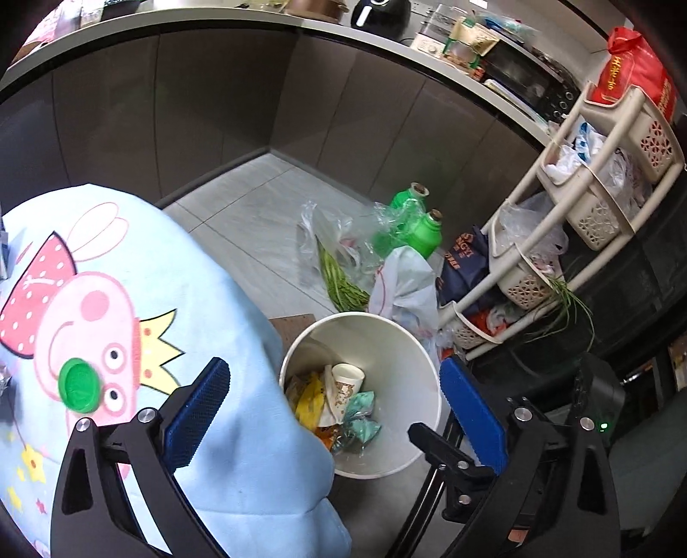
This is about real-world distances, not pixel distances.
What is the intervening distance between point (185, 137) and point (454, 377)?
3.515 feet

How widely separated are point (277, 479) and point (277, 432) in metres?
0.030

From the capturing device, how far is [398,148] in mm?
985

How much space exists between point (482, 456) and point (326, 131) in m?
1.289

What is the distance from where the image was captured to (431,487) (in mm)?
605

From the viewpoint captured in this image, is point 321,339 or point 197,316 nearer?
point 197,316

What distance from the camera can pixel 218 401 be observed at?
0.100m

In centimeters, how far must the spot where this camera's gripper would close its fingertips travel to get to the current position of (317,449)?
8.2

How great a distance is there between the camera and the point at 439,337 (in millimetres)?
818

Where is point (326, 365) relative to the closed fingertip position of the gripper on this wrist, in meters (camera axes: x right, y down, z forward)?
(-0.017, 0.093, 0.299)

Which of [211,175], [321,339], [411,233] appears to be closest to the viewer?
[321,339]

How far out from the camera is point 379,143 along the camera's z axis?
3.298ft

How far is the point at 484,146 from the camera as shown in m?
0.791

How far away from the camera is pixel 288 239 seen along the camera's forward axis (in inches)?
39.18

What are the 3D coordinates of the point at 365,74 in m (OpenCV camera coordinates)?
(0.114, -0.874, 0.806)

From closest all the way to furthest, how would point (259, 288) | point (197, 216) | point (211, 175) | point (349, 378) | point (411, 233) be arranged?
1. point (349, 378)
2. point (411, 233)
3. point (259, 288)
4. point (197, 216)
5. point (211, 175)

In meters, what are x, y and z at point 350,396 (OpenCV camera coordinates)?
(0.020, 0.168, 0.387)

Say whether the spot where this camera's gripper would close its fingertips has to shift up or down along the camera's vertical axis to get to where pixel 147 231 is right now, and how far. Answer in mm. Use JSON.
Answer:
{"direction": "up", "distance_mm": 84}

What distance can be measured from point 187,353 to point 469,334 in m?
0.833

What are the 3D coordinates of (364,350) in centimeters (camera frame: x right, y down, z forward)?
(4.1, 9.4, 39.3)

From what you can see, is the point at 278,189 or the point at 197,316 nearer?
the point at 197,316

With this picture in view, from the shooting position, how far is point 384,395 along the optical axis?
400 mm

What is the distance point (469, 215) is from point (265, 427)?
1152mm

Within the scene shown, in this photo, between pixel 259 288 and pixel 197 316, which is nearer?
pixel 197 316

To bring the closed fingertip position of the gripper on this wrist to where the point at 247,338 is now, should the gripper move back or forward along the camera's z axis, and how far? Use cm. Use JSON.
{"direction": "forward", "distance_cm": 3.7}

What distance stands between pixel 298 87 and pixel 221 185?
1.929 feet

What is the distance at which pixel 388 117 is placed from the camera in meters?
0.906
